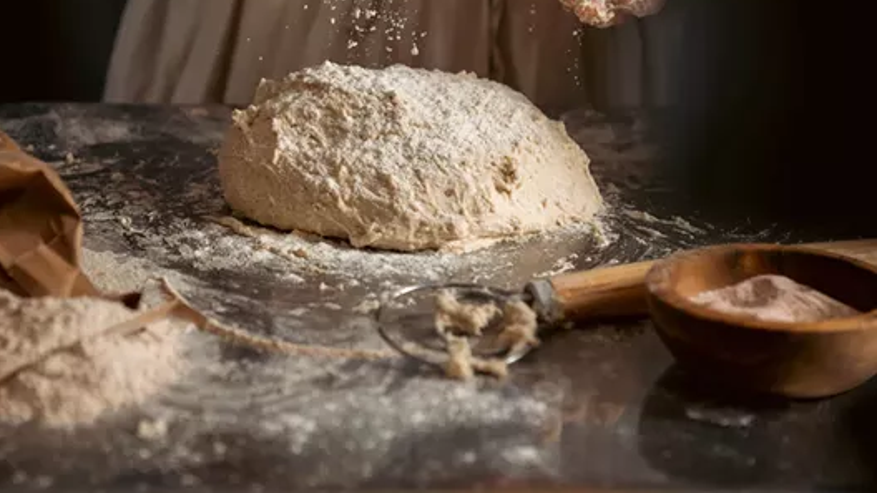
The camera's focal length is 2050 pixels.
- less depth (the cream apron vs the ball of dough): The ball of dough.
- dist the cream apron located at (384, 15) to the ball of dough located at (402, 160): 0.3 metres.
